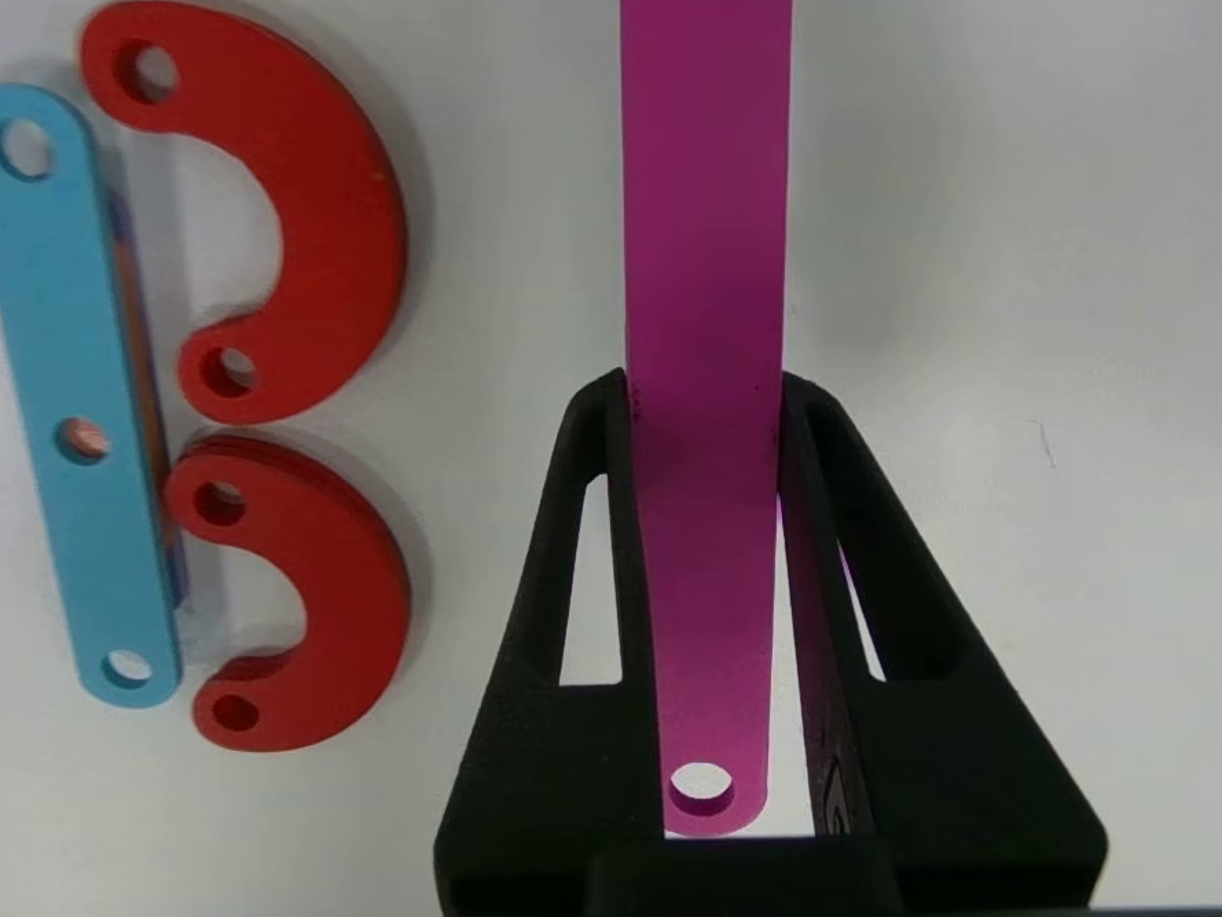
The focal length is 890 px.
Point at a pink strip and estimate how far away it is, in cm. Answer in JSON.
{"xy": [703, 227], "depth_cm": 11.2}
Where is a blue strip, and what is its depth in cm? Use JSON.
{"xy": [73, 407], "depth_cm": 15.6}
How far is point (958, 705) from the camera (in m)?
0.077
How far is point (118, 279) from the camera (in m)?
0.151
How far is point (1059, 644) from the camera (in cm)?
19.5
